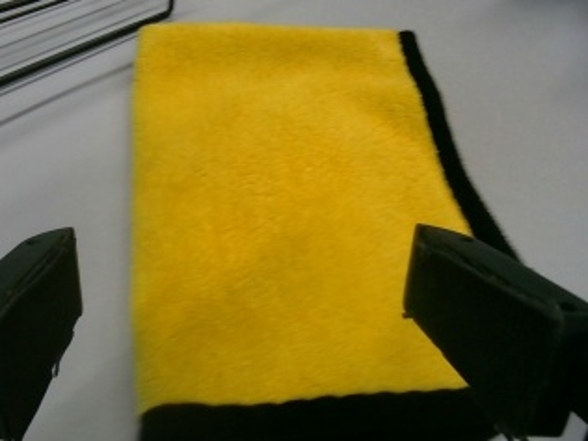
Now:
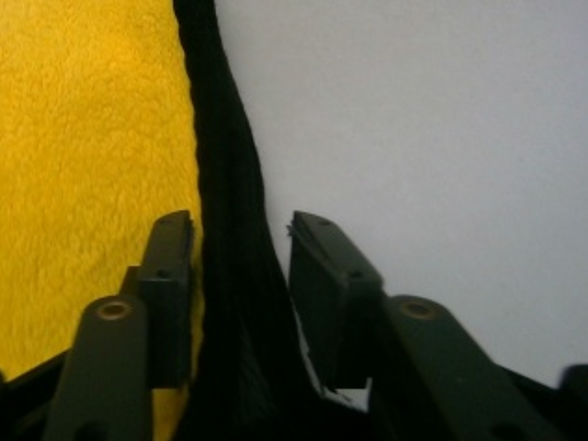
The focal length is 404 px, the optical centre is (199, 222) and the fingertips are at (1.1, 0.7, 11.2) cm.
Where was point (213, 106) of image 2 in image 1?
[454, 170]
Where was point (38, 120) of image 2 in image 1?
[335, 161]
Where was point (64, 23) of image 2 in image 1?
[332, 101]
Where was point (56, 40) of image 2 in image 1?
[330, 111]
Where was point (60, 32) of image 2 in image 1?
[331, 107]
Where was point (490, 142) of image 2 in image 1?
out of view
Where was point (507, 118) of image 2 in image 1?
out of view
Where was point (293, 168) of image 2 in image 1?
[504, 217]
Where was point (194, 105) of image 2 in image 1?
[443, 166]
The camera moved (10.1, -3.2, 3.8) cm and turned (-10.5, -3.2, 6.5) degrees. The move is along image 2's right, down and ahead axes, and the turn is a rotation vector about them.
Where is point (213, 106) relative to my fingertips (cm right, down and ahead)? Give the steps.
Same point in image 1: (454, 170)
Lens distortion: small
Corrected for the turn = (454, 170) rotated by (10.5, 3.2, -6.5) degrees = (488, 55)
Parallax in x = 488 − 213 = 275 px
Pixels from centre = 488 − 199 = 289 px
Depth = (focal length × move right − pixels from centre × move ahead) ÷ parallax = (404 × 10.1 − 289 × 3.8) ÷ 275 = (4080.4 − 1098.2) ÷ 275 = 2982.2 ÷ 275 = 10.8 cm
Right of the camera = (x − centre x) × depth ÷ focal length = (213 − 199) × 10.8 ÷ 404 = 0.4 cm
Down from the camera = (y − centre y) × depth ÷ focal length = (106 − 222) × 10.8 ÷ 404 = -3.1 cm
From the fingertips = (right, down, depth) − fingertips = (0.4, -3.1, 10.8) − (1.1, 0.7, 11.2) = (-0.7, -3.8, -0.4) cm
Between the fingers? no
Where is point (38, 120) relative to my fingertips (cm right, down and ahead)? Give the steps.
Same point in image 1: (335, 161)
Lens distortion: small
Corrected for the turn = (335, 161) rotated by (10.5, 3.2, -6.5) degrees = (355, 62)
Parallax in x = 355 − 38 = 317 px
Pixels from centre = 355 − 199 = 156 px
Depth = (focal length × move right − pixels from centre × move ahead) ÷ parallax = (404 × 10.1 − 156 × 3.8) ÷ 317 = (4080.4 − 592.8) ÷ 317 = 3487.6 ÷ 317 = 11.0 cm
Right of the camera = (x − centre x) × depth ÷ focal length = (38 − 199) × 11.0 ÷ 404 = -4.4 cm
Down from the camera = (y − centre y) × depth ÷ focal length = (120 − 222) × 11.0 ÷ 404 = -2.8 cm
From the fingertips = (right, down, depth) − fingertips = (-4.4, -2.8, 11.0) − (1.1, 0.7, 11.2) = (-5.5, -3.5, -0.2) cm
Between the fingers? no
